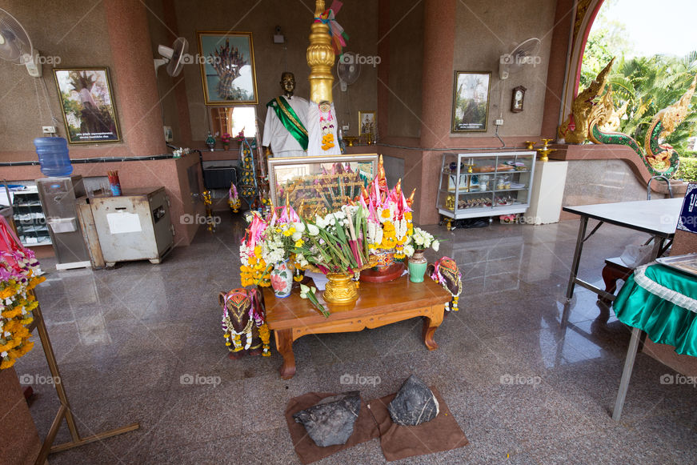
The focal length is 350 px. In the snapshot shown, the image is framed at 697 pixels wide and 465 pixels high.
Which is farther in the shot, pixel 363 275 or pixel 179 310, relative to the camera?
pixel 179 310

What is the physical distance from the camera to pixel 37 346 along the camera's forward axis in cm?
288

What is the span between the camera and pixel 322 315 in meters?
2.39

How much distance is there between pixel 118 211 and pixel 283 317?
10.6 ft

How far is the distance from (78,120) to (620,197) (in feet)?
30.6

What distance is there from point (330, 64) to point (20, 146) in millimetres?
4476

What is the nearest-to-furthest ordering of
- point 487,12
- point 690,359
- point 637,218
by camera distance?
point 690,359
point 637,218
point 487,12

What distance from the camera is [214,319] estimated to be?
328 cm

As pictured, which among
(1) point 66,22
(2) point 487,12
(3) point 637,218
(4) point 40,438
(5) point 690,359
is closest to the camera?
(4) point 40,438

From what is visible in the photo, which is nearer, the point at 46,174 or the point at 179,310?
the point at 179,310

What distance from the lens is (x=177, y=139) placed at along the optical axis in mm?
6911

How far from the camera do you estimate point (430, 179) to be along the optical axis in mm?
6342

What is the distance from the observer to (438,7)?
561 cm

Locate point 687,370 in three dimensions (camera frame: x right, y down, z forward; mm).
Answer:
(2350, 957, 2460)

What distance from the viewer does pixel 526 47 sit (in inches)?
245

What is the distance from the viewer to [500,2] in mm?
6172

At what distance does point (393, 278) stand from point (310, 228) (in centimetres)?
91

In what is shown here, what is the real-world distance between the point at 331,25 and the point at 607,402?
167 inches

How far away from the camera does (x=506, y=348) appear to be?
2.84 m

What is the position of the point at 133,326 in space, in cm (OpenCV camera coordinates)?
(-196, 86, 319)

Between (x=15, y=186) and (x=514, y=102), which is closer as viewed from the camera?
(x=15, y=186)

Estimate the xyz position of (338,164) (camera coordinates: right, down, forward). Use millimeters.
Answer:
(-100, -687, 3597)

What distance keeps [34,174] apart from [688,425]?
23.4ft
